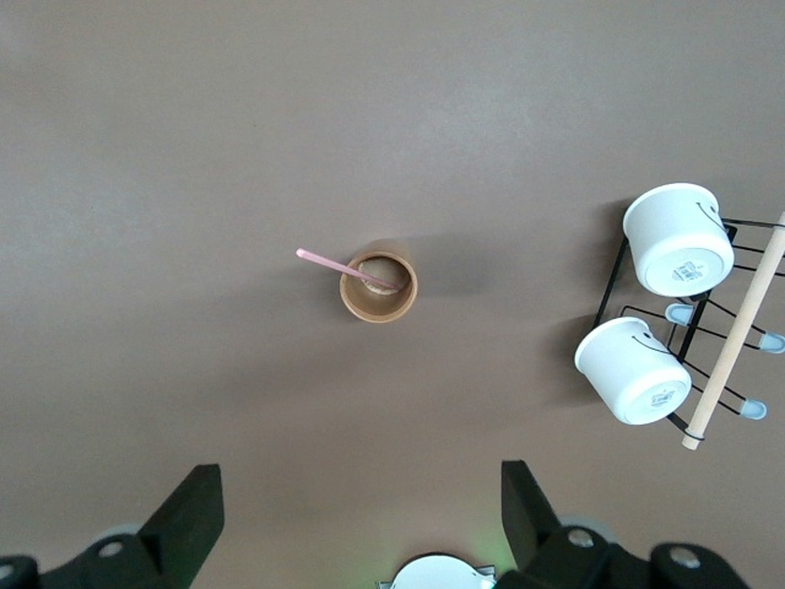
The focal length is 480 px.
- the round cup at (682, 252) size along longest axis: 11.9 centimeters
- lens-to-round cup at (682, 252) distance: 45.5 centimeters
